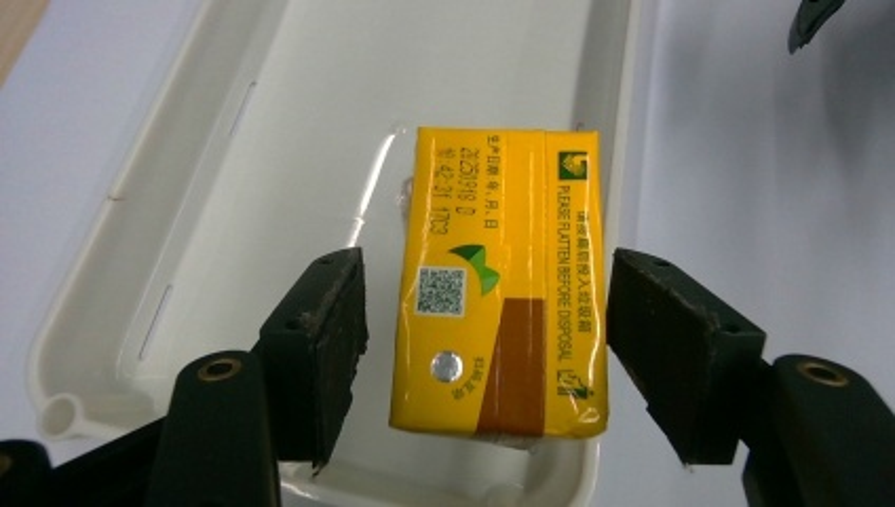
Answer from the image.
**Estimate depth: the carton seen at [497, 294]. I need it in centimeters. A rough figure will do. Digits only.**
9

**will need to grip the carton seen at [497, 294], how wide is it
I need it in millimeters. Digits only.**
41

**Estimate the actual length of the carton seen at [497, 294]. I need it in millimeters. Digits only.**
65

